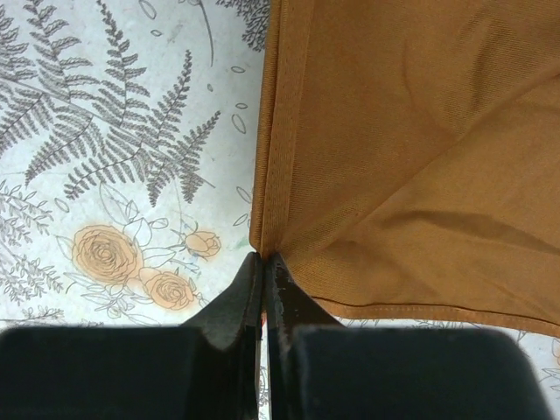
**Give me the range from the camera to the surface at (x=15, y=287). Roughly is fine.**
Looks like 0.22 m.

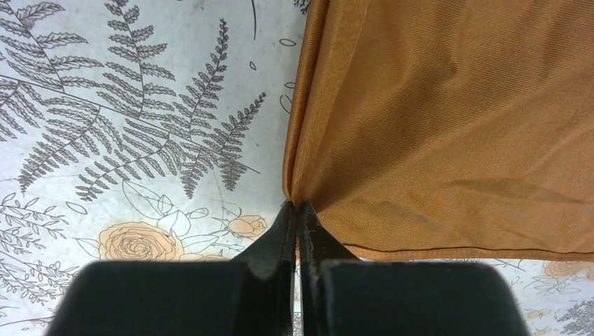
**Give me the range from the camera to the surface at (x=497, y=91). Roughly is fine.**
Looks like 0.12 m.

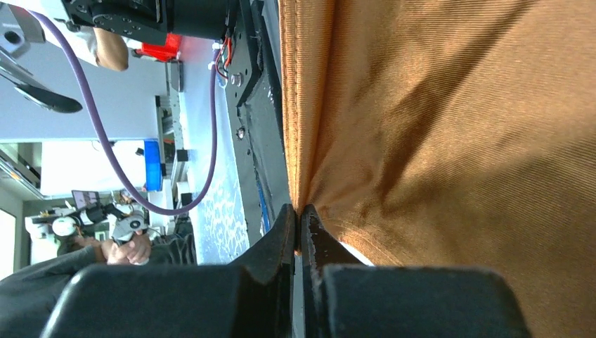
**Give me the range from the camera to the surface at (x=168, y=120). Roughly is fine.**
Looks like 2.15 m.

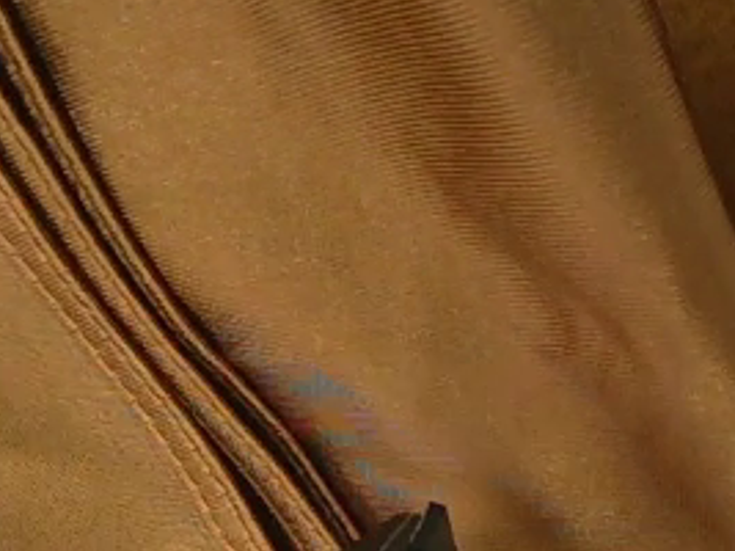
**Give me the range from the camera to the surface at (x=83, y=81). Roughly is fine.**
Looks like 0.15 m.

